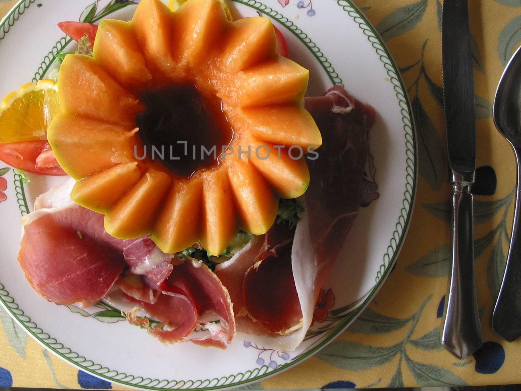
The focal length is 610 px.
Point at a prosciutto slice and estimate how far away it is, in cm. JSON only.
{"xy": [314, 238], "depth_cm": 34.2}
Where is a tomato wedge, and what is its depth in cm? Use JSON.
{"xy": [29, 157], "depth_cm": 36.1}
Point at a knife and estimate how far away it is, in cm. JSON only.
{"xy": [463, 169], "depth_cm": 35.3}
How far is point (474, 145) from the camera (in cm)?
35.4
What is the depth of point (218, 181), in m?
0.293
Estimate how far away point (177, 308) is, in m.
0.355
